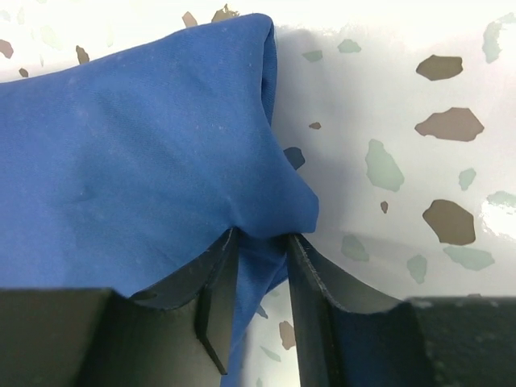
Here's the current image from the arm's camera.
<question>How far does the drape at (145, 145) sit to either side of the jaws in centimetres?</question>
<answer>4.3 centimetres left</answer>
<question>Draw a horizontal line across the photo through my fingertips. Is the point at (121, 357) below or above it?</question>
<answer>below</answer>
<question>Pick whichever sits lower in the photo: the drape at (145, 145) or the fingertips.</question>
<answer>the fingertips</answer>
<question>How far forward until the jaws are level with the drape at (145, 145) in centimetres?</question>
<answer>0.9 centimetres</answer>
